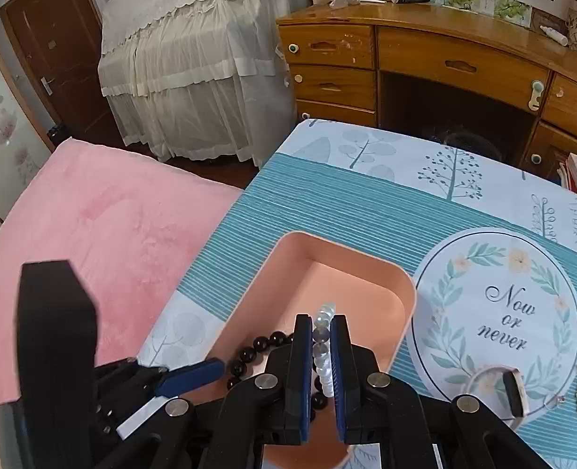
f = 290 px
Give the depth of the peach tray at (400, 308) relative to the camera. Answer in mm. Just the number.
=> 241
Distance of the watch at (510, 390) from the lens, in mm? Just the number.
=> 160
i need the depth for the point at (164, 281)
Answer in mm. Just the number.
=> 493
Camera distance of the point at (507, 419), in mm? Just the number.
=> 153
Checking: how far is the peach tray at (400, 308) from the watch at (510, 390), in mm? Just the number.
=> 132
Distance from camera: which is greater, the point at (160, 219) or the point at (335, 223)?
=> point at (160, 219)
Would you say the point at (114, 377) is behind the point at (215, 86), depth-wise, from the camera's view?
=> no
